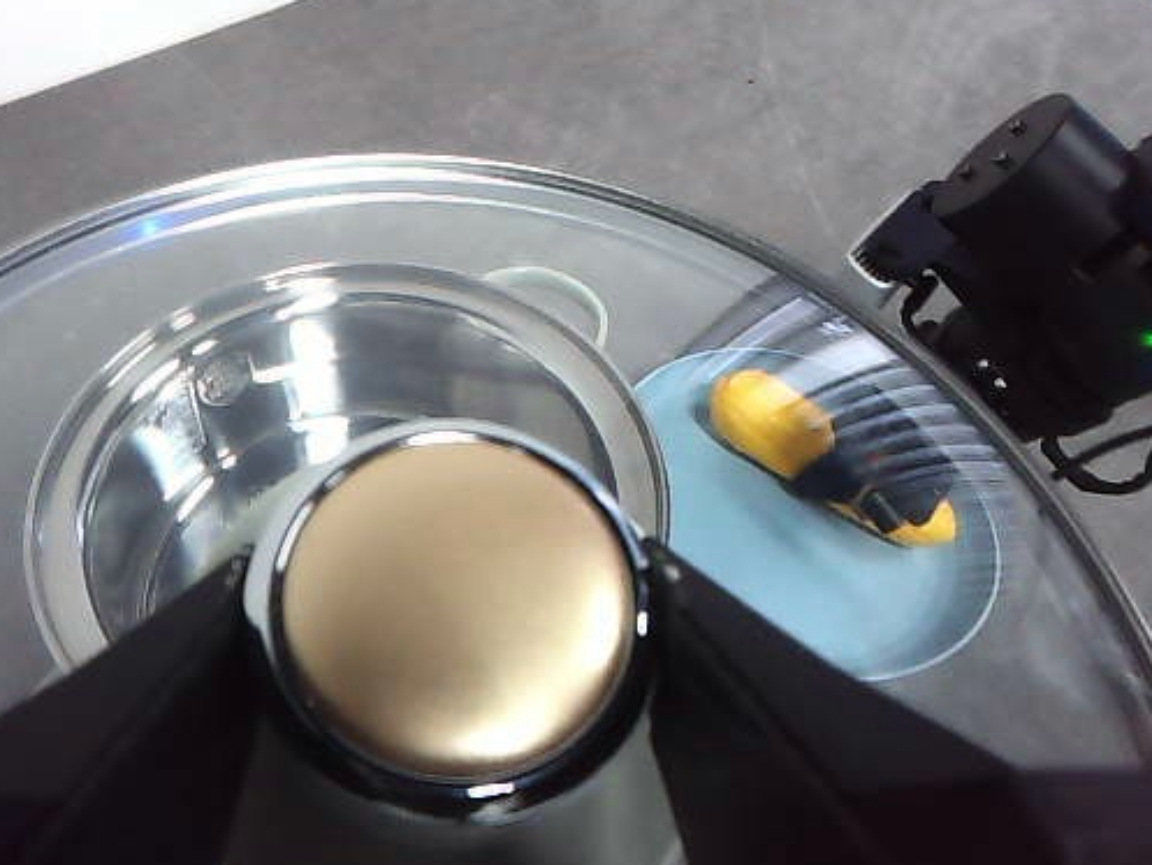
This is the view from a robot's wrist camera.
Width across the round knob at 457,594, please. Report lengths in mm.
35 millimetres.

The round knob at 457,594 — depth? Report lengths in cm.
10.4 centimetres.

